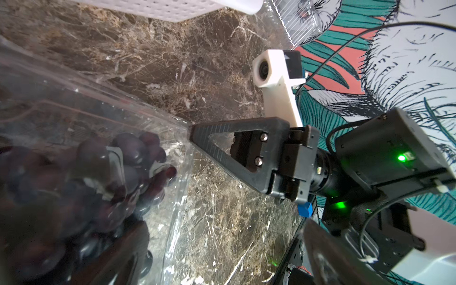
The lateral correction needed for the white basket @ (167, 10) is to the left.
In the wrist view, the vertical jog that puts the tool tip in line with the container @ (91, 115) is 4.1 cm up.
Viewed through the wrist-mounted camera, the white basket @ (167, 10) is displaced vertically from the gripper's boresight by 12.3 cm up.
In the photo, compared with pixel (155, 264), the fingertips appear higher.
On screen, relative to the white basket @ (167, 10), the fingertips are lower.
